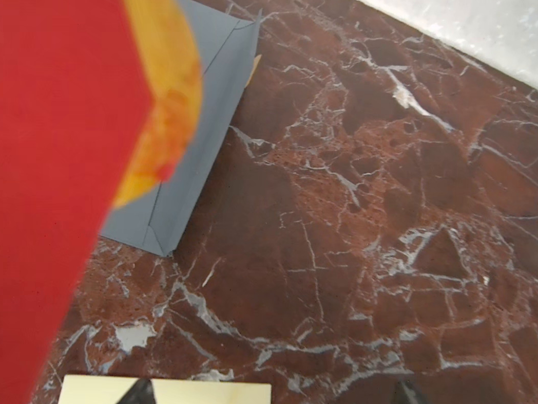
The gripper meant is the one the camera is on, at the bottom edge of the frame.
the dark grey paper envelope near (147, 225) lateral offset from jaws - 8.2 cm to the left
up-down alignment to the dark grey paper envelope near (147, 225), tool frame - 2.9 cm down
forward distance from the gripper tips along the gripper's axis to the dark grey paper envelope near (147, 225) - 13.0 cm
